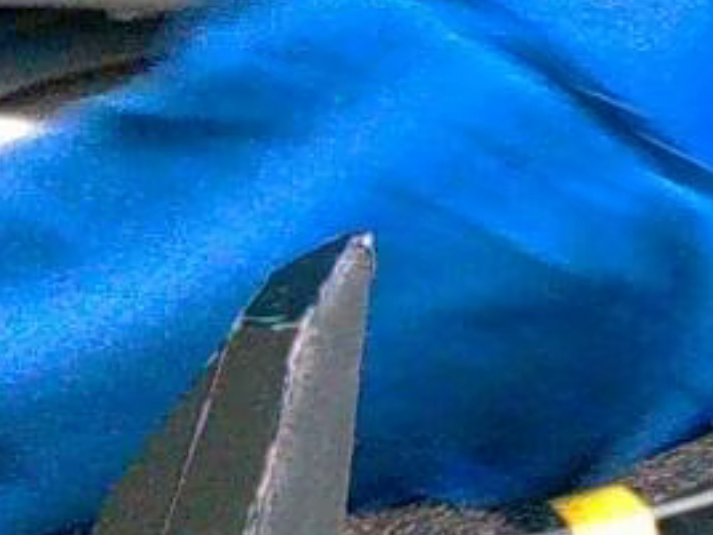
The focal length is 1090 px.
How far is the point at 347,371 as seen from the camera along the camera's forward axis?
10.2cm

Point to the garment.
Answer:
[490, 139]

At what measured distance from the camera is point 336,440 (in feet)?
0.31

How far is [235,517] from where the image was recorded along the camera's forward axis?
0.07 meters

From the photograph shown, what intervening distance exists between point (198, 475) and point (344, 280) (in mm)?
29

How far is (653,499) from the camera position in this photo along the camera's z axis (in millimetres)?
217

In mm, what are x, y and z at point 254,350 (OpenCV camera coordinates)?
(-8, 6, 89)

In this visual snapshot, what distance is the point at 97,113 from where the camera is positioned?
181mm

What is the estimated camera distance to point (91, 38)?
0.44 m

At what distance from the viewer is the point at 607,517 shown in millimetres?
214

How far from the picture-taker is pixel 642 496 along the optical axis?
218 millimetres

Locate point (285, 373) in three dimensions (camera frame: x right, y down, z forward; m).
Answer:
(-0.005, 0.008, 0.086)
